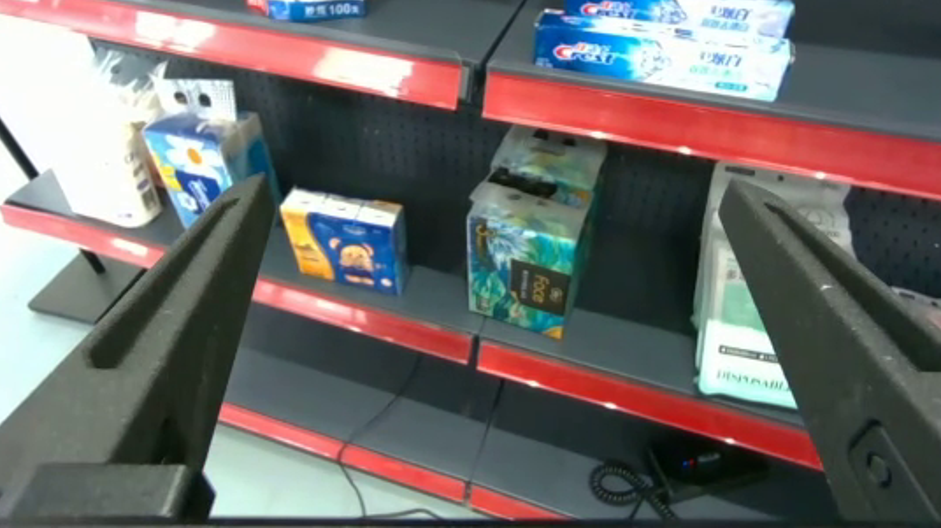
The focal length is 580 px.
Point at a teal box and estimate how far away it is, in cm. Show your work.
Position in the image: (209, 153)
Opposite edges: (162, 175), (266, 149)
Size in the image = sqrt((266 - 162)**2 + (175 - 149)**2) = 107 px
Physical size ~ 14.7 cm
Distance = focal length * physical size / size in the image = 580 * 14.7 / 107 = 79.7 cm
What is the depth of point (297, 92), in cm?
93.8
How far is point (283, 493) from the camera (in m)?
1.023
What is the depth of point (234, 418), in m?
1.038
